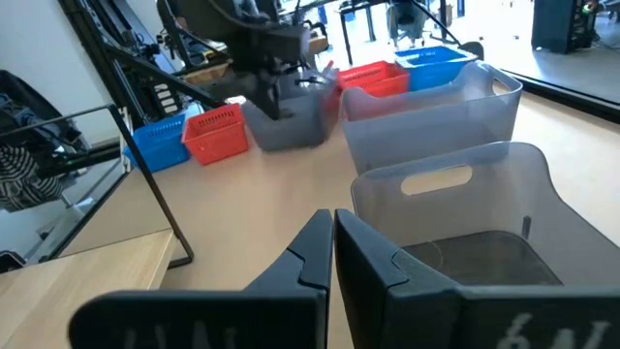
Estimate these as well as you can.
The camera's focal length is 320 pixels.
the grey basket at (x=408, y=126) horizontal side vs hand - Right
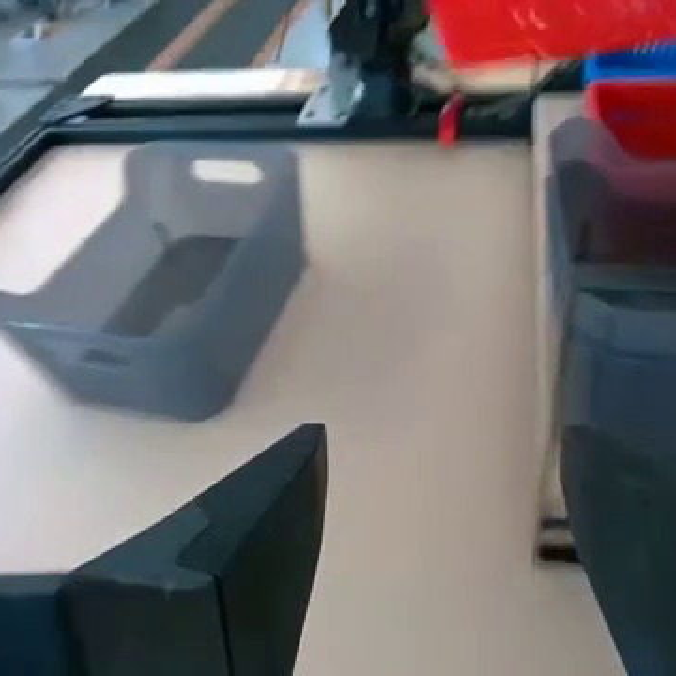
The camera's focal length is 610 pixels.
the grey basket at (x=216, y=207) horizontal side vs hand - Left
